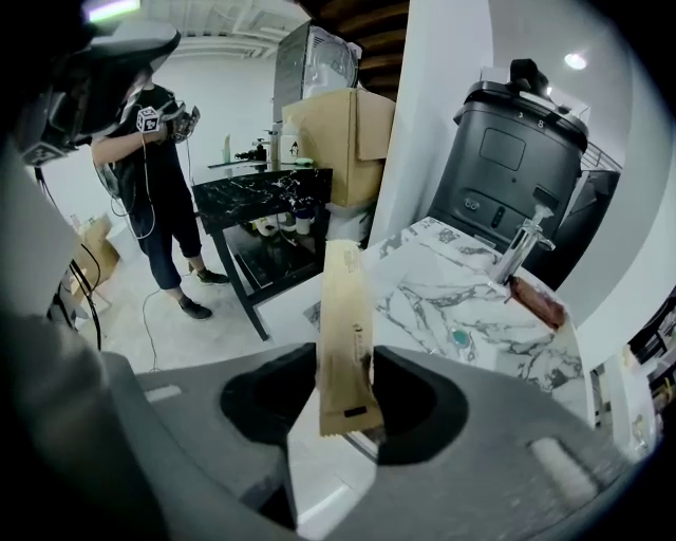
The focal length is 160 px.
Prompt: depth of the point at (x=256, y=265)
Response: Looking through the camera, the point at (x=256, y=265) is about 80.5cm away.

Prompt: What's the distance between the point at (x=346, y=399) and the point at (x=256, y=265)?
Response: Straight-line distance, the point at (x=346, y=399) to the point at (x=256, y=265): 86.2cm.

Prompt: Determine whether the point at (x=423, y=167) is positioned farther from the camera than the point at (x=251, y=248). Reply YES or NO.
Response: NO

Prompt: Camera-to-point at (x=428, y=317) range?
Response: The scene depth at the point at (x=428, y=317) is 30.9cm.

Prompt: The point at (x=428, y=317) and the point at (x=353, y=348): distance?
Response: The 3D distance between the point at (x=428, y=317) and the point at (x=353, y=348) comes to 28.1cm.

Prompt: camera to the point at (x=353, y=348) distance pls
Response: In camera coordinates, the point at (x=353, y=348) has a depth of 9.9cm.

Prompt: What's the distance from my viewpoint to the point at (x=346, y=399)?
Response: The estimated depth of the point at (x=346, y=399) from the camera is 8.6cm.

Prompt: If you measured straight from the point at (x=428, y=148) to the point at (x=423, y=167) with a ruler, what would you get?
Response: In the real scene, the point at (x=428, y=148) and the point at (x=423, y=167) are separated by 10.2cm, point to point.

